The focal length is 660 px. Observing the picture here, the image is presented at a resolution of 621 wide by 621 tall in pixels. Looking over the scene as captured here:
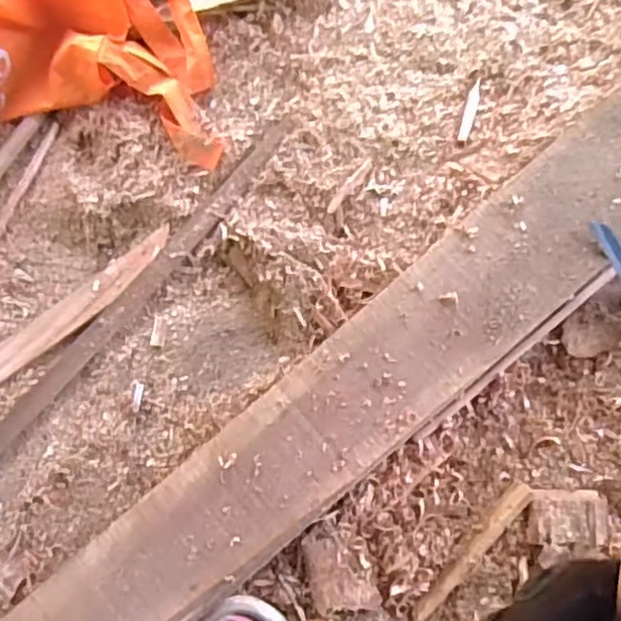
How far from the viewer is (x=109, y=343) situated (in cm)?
72.8

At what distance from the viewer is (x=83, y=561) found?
2.001ft

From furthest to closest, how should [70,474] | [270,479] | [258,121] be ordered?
[258,121], [70,474], [270,479]

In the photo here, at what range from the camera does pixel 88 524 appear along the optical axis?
686 millimetres

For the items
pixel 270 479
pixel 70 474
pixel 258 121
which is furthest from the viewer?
pixel 258 121

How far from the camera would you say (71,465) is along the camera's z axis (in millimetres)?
694

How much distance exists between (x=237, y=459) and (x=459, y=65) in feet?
1.62

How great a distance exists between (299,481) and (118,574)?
0.19 m

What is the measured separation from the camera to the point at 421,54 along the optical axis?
2.548 ft

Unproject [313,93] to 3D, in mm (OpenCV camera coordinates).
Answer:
(5, -243, 778)

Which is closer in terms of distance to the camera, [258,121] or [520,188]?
[520,188]

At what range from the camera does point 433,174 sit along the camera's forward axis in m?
0.73

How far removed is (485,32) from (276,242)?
33.5cm

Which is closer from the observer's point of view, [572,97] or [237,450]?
[237,450]

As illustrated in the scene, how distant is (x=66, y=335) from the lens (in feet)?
2.41

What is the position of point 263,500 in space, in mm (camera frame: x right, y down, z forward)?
(-44, 177, 604)

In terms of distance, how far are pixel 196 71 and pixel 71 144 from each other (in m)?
0.17

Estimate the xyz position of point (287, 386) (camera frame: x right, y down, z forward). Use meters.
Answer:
(-0.021, 0.074, 0.624)

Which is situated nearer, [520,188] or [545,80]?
[520,188]

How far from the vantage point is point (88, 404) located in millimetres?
714

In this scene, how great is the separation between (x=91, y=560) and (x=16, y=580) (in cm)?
11.9

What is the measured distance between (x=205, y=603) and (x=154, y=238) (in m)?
0.39

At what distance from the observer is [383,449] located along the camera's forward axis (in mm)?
600
